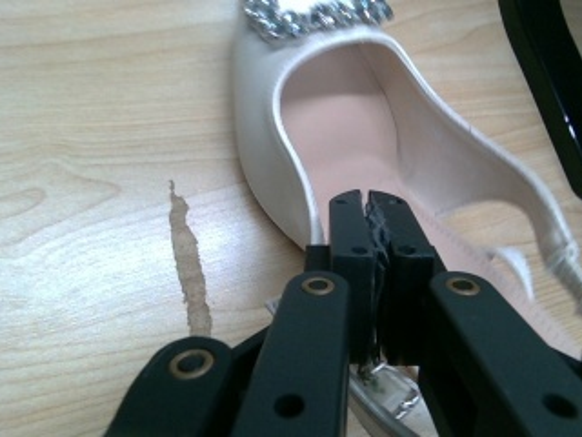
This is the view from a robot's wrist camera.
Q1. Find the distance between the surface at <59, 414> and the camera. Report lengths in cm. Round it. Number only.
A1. 13

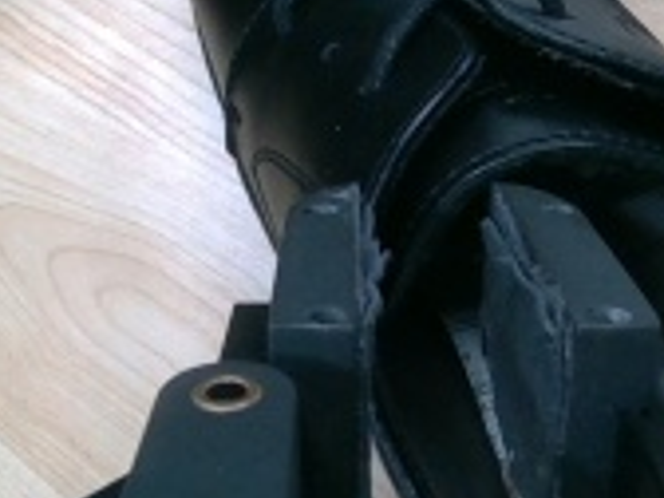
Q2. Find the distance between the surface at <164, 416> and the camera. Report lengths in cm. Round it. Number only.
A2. 7

